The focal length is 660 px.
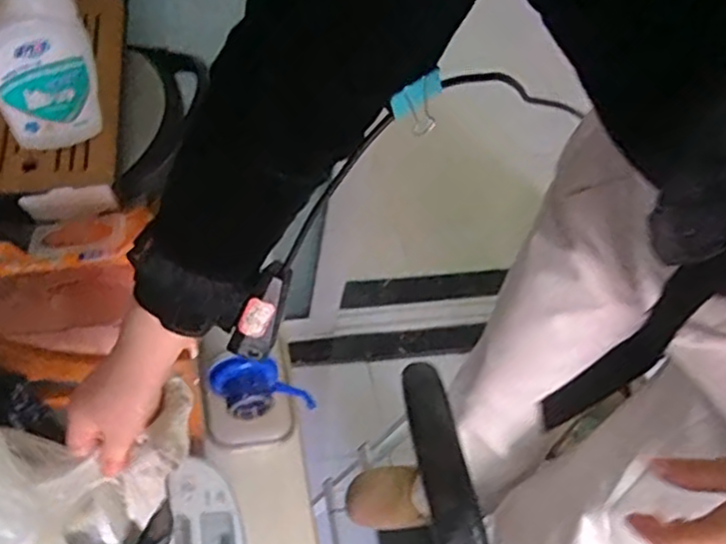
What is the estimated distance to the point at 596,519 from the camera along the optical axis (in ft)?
2.166

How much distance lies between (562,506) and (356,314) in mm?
1429

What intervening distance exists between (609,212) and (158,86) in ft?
1.887

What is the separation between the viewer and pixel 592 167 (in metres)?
0.572

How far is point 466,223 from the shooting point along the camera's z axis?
2266 millimetres

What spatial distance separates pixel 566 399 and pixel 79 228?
49.3cm

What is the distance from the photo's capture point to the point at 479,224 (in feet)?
7.474

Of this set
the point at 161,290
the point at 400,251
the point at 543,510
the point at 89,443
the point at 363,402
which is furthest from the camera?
the point at 400,251

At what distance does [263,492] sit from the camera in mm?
1010

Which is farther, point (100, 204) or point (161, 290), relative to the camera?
point (100, 204)

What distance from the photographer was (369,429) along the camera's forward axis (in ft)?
6.485

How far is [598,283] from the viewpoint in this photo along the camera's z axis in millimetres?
595

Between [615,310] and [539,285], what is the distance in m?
0.069

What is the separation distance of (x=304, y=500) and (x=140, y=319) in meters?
0.661

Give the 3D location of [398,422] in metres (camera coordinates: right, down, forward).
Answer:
(0.059, 0.257, 1.115)

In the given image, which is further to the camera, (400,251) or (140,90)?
(400,251)

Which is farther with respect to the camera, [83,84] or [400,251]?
[400,251]

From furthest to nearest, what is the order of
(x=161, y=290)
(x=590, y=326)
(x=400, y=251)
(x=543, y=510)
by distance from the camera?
(x=400, y=251) → (x=543, y=510) → (x=590, y=326) → (x=161, y=290)

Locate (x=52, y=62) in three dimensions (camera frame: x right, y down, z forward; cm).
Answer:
(-28.8, -19.3, 60.0)

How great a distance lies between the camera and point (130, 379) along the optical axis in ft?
1.509

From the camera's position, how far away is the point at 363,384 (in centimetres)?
202.9

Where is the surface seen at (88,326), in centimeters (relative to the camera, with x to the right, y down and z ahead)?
(-27.3, 5.5, 62.7)

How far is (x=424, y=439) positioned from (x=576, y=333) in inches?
7.30
